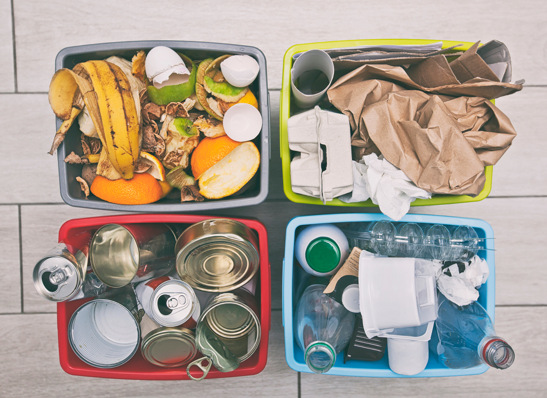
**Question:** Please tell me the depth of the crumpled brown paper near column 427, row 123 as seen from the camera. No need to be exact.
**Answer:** The camera is separated from the crumpled brown paper near column 427, row 123 by 45 cm.

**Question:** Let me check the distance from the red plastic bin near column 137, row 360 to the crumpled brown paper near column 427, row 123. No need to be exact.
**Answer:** Measured point to point, the red plastic bin near column 137, row 360 and the crumpled brown paper near column 427, row 123 are 48 cm apart.

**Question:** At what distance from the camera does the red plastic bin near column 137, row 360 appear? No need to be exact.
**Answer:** From where the picture was taken, the red plastic bin near column 137, row 360 is about 50 cm away.

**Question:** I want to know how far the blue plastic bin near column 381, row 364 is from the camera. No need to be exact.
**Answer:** The picture puts the blue plastic bin near column 381, row 364 at a depth of 50 cm.

